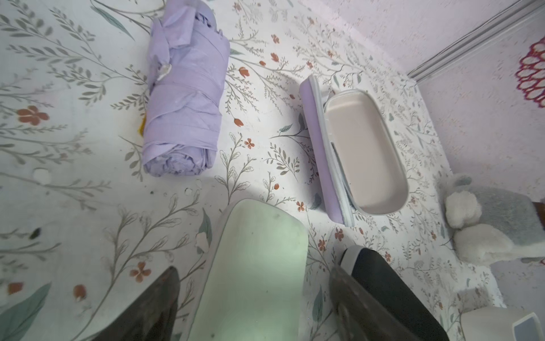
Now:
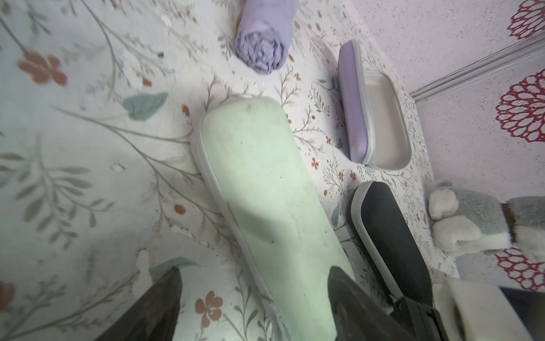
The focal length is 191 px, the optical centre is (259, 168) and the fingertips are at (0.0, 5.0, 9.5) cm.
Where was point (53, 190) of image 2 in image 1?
out of view
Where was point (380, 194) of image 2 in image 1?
[371, 266]
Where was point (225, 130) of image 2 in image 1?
out of view
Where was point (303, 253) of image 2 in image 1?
out of view
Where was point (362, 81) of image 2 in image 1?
[326, 134]
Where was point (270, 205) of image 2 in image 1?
out of view
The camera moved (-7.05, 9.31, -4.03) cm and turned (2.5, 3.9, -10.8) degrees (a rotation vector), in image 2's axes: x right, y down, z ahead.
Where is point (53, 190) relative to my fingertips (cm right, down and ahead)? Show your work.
In image 1: out of view, so can't triangulate
Depth ~ 9.3 cm
Right of the camera = (x - centre x) * depth / focal length = (53 - 259) * 9.3 / 191 = -10.0 cm
Down from the camera = (y - centre y) * depth / focal length = (190 - 168) * 9.3 / 191 = 1.1 cm
From the fingertips = (right, down, depth) - fingertips = (-10.0, 1.1, 9.3) - (0.0, 5.0, 9.5) = (-10.0, -3.9, -0.2) cm
Would closing now pinch that exact spot? no
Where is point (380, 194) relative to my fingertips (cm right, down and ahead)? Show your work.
In image 1: (371, 266)
Lens distortion: small
Without the rotation = (371, 266) rotated by (-2.5, -3.9, 10.8) degrees = (336, 291)
Shift in y = 291 - 194 = 97 px
Pixels from centre = 291 - 168 = 123 px
Depth = (focal length * move down - pixels from centre * move ahead) / shift = (191 * 9.31 - 123 * (-4.03)) / 97 = (1778.21 - (-495.69)) / 97 = 2273.9 / 97 = 23.4 cm
Right of the camera ~ 14.8 cm
Down from the camera ~ 3.0 cm
From the fingertips = (right, down, depth) - fingertips = (14.8, 3.0, 23.4) - (0.0, 5.0, 9.5) = (14.8, -2.0, 13.9) cm
Would closing now pinch that exact spot? no
